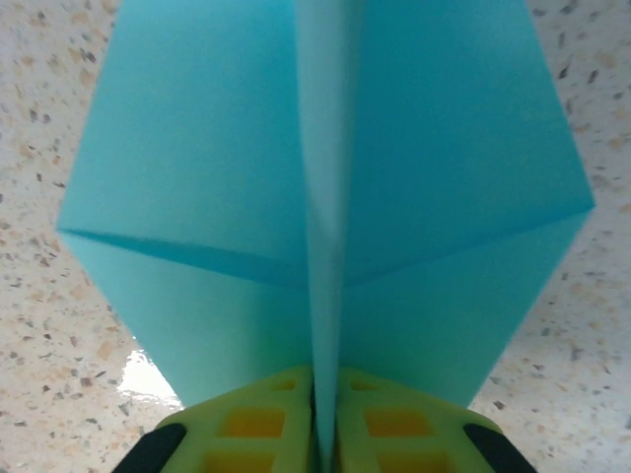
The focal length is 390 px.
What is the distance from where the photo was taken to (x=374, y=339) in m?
0.088

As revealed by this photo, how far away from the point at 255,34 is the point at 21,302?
9.0cm

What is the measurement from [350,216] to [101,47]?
0.069m

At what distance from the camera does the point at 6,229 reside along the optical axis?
96mm

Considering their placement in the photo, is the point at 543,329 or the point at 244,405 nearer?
the point at 244,405

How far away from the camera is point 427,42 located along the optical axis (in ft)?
0.244

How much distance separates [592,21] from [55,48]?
0.119 metres

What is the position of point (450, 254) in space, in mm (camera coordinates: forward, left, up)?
(81, -28, -3)

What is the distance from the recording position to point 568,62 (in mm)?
84

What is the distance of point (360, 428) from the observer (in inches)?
2.40

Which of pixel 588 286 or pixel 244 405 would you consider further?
pixel 588 286

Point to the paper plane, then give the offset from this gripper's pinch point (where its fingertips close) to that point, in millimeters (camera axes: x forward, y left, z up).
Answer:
[198, 197], offset (-11, 26, 44)

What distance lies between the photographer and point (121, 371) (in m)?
0.103

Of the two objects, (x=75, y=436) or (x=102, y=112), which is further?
(x=75, y=436)

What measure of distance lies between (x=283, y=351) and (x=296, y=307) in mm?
12

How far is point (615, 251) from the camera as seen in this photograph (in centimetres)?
9.1

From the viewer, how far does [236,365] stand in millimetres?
91

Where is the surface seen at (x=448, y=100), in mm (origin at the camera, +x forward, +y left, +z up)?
(77, -26, 28)
